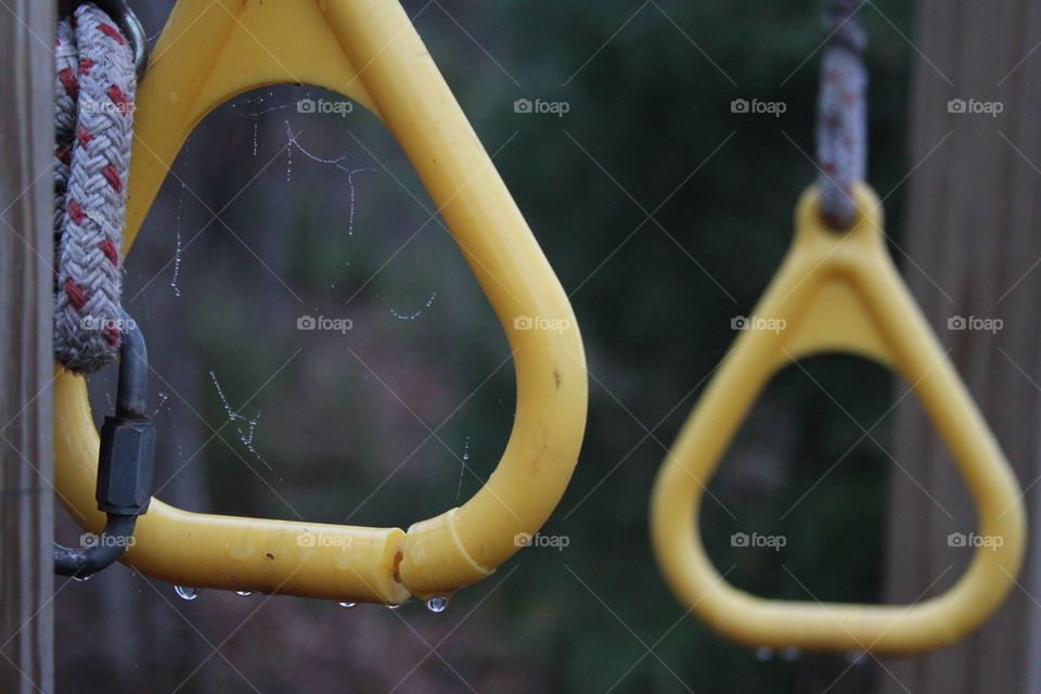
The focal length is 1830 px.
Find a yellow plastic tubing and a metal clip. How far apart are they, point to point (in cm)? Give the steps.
Yellow plastic tubing: at (878, 332), depth ≈ 64.9 cm
Metal clip: at (119, 464), depth ≈ 52.3 cm
Difference across the image ≈ 24.5 cm
Depth difference = 64.9 - 52.3 = 12.6 cm
Distance = √(difference across the image² + depth difference²) = √(24.5² + 12.6²) = 27.6 cm
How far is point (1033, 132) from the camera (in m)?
0.729
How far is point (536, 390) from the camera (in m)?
0.518
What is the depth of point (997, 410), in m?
0.750
